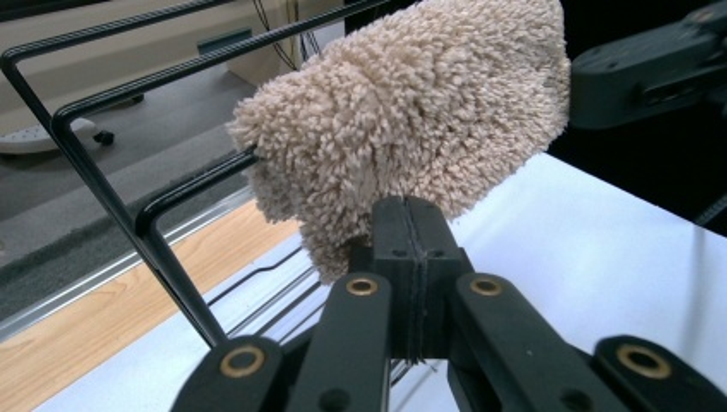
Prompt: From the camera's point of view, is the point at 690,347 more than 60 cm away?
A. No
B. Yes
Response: A.

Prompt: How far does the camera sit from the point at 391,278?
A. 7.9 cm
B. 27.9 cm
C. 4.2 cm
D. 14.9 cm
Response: A.

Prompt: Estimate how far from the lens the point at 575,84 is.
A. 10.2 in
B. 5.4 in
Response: B.

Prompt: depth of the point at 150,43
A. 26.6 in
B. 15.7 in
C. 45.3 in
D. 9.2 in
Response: C.

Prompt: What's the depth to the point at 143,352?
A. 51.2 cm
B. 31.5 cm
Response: B.

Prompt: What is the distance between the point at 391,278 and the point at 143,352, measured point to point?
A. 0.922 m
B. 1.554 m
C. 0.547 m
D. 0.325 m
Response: D.

